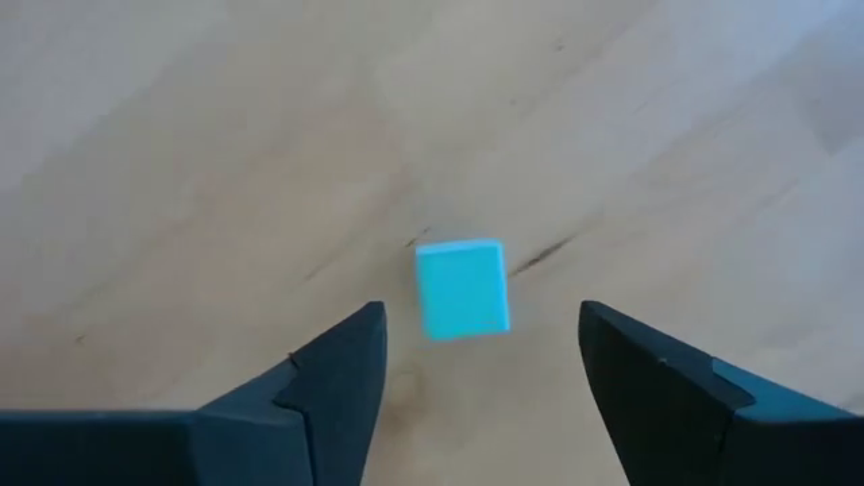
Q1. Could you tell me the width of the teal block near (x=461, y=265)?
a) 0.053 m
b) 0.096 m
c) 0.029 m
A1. c) 0.029 m

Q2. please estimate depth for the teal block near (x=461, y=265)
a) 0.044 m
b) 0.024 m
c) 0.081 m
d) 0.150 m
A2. d) 0.150 m

